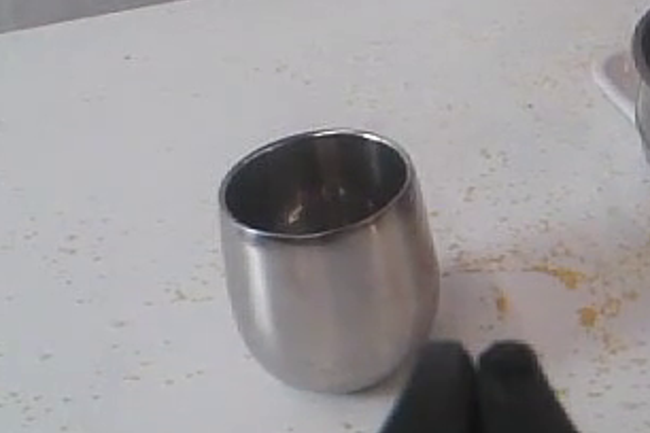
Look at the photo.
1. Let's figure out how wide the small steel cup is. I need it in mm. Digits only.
70
